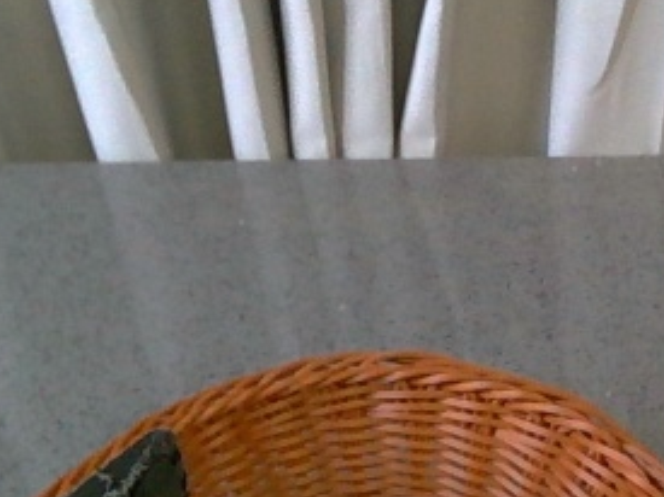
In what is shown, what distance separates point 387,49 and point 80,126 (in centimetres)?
24.4

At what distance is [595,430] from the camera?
326 mm

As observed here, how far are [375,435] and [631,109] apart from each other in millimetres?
329

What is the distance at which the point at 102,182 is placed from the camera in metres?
0.676

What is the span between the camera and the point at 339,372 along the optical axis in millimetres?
374

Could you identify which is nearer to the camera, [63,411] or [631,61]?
[63,411]

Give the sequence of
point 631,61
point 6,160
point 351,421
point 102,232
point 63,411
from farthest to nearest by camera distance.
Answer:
point 6,160
point 102,232
point 631,61
point 63,411
point 351,421

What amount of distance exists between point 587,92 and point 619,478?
1.093 feet

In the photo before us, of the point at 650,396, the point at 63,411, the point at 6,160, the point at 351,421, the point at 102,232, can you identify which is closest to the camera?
the point at 351,421

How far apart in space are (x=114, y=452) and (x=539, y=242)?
290 millimetres

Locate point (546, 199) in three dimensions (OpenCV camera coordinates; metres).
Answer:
(0.135, -0.031, 0.594)

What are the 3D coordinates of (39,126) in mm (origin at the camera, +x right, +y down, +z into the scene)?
(-207, -88, 742)

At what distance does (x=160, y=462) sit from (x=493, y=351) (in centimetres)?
39.6

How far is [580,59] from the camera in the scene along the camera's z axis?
579 millimetres

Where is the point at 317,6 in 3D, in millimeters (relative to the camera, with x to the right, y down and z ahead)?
(-7, -151, 607)

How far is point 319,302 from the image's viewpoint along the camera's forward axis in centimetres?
53.1

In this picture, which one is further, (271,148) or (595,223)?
(271,148)

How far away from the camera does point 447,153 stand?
2.160ft

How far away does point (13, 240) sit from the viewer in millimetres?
623

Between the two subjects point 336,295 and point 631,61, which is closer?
point 336,295

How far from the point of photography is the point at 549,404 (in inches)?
13.42

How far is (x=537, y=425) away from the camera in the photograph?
1.128 feet

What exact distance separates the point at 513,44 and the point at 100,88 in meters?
0.274
